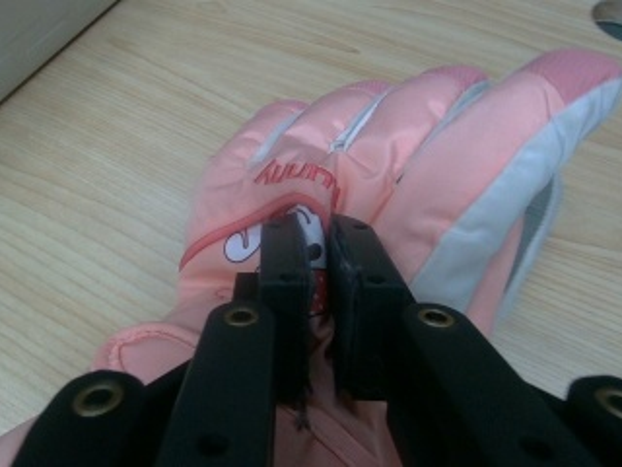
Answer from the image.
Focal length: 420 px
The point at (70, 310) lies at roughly 16.5 cm from the camera.
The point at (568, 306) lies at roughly 18.0 cm from the camera.
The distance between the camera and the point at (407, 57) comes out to 25.4 cm.
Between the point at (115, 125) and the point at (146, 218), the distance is 6.4 cm.
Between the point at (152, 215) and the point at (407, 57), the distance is 17.3 cm.
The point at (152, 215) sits 19.0 cm from the camera.
